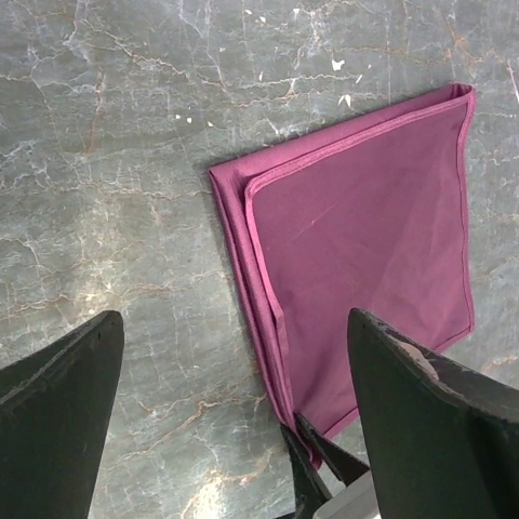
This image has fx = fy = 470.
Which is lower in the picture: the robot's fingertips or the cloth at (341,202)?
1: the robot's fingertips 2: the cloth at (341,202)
1
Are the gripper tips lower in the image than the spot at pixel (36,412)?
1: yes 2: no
2
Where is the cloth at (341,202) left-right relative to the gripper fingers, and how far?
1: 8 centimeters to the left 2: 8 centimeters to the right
2
